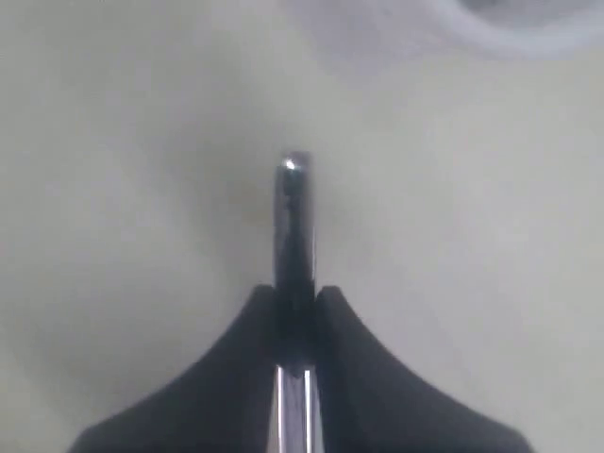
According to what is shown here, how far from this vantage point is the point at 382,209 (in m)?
0.158

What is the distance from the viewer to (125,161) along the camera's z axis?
0.149m

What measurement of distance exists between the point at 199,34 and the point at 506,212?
0.119 meters

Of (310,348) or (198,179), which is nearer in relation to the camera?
(310,348)

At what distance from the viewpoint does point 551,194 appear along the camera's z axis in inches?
6.43

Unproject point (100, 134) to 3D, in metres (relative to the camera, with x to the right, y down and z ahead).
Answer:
(-0.063, -0.022, 0.147)

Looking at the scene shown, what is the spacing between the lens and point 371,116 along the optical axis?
0.155 meters

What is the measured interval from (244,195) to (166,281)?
0.038m

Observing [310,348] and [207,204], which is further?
[207,204]

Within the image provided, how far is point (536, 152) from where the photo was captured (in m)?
0.161

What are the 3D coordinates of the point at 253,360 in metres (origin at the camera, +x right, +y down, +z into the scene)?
(-0.008, 0.026, 0.080)

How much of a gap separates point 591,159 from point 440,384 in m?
0.095

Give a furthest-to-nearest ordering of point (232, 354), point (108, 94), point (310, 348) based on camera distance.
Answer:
1. point (108, 94)
2. point (310, 348)
3. point (232, 354)

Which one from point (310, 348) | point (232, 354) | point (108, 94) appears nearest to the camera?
point (232, 354)

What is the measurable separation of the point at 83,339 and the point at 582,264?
173mm

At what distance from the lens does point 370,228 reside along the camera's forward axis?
0.159 meters

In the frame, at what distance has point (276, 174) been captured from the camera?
0.153 m

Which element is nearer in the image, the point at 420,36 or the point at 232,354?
the point at 232,354

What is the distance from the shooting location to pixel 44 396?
0.152 meters

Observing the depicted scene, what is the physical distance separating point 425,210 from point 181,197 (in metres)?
0.082

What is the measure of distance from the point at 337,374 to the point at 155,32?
0.117m

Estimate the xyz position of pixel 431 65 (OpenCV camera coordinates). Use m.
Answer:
(0.044, -0.047, 0.155)

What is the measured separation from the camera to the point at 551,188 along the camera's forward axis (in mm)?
163
